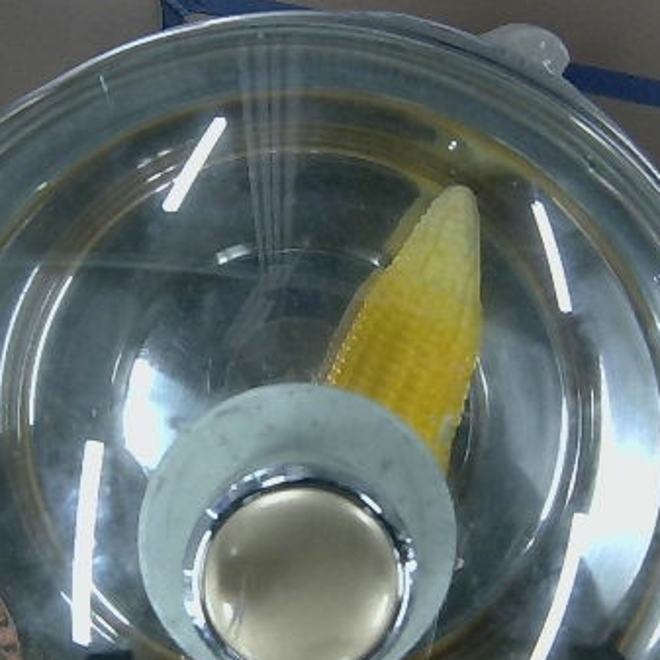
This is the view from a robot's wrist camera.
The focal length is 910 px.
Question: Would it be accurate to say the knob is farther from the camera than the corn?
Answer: no

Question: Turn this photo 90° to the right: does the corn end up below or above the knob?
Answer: below

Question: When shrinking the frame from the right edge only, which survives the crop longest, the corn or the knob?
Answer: the knob

